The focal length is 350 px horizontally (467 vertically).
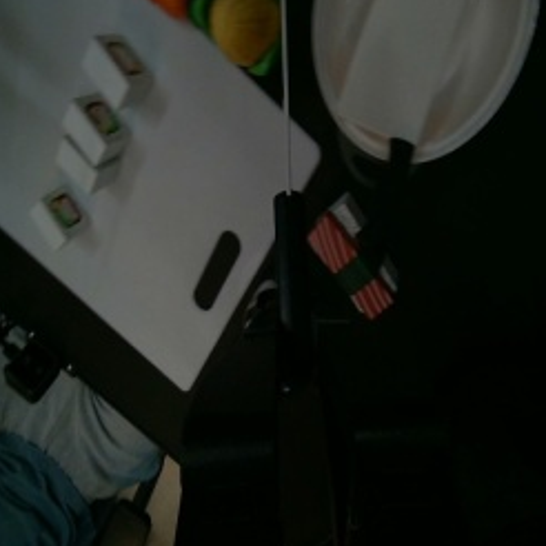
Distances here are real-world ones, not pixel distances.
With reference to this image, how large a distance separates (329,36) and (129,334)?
32.4 cm

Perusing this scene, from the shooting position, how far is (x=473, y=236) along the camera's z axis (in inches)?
10.42

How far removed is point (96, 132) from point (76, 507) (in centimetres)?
70.0

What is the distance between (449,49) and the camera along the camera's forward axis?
8.03 inches

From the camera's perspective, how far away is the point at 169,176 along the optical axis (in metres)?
0.322

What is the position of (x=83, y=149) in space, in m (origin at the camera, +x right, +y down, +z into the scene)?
(-0.161, -0.078, 0.295)

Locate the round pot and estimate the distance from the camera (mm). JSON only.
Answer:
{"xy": [511, 47], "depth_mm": 189}

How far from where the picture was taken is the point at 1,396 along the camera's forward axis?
27.16 inches

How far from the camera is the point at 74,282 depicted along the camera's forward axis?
15.93 inches

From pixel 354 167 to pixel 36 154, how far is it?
12.60 inches

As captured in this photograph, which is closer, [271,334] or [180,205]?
[271,334]

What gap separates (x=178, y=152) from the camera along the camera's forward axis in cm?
31.1

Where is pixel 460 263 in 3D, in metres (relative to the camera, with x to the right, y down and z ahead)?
(0.149, -0.006, 0.274)

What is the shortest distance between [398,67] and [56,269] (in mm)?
394

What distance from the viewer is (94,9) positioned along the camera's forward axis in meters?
0.290

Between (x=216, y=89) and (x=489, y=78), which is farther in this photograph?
(x=216, y=89)

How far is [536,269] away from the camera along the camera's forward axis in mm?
261
